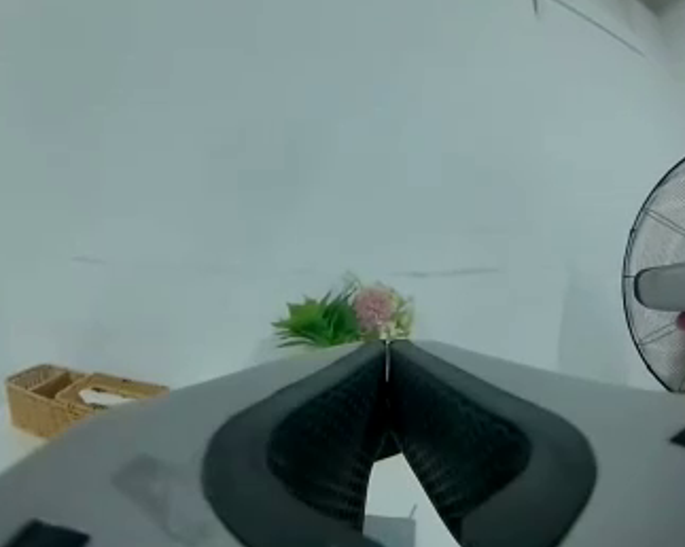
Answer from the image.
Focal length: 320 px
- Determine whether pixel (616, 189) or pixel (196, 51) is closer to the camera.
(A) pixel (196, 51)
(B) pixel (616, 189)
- (A)
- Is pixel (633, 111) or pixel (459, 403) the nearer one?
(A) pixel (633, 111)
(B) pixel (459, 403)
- (B)
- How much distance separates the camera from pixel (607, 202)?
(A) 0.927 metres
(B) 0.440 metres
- (A)
